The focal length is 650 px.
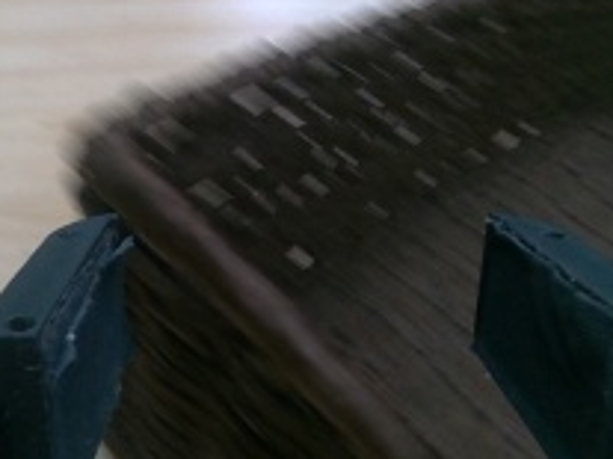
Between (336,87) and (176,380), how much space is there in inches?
4.46

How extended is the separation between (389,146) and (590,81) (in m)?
0.160

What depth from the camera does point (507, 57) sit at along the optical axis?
28.3 centimetres

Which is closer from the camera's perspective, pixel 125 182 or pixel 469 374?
pixel 125 182

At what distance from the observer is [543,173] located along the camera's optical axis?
33.0cm

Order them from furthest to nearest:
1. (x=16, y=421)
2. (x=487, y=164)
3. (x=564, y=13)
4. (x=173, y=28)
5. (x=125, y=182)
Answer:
(x=173, y=28) > (x=487, y=164) > (x=564, y=13) > (x=125, y=182) > (x=16, y=421)

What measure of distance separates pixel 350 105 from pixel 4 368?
0.582 ft

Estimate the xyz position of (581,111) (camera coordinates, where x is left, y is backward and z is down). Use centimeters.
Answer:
(-14.7, -36.5, -6.4)

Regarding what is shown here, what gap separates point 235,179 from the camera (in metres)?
0.202

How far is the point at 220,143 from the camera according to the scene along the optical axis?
0.190 m

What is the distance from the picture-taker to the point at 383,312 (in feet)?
0.837

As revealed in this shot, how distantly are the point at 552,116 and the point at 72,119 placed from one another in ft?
0.802

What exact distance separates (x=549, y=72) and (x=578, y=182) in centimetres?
5.6

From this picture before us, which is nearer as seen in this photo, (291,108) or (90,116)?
(291,108)

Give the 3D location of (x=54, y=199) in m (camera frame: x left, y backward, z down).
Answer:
(0.109, -0.268, -0.013)

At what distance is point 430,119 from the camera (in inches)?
10.53

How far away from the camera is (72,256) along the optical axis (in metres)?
0.084

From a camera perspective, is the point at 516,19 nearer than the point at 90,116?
Yes

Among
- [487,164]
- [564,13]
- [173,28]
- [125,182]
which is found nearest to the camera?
[125,182]

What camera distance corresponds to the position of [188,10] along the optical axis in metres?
0.395

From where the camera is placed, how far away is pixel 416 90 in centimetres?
24.9

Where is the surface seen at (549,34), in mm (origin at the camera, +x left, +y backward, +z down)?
(-106, -296, -87)

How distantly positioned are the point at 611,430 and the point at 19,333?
67 mm
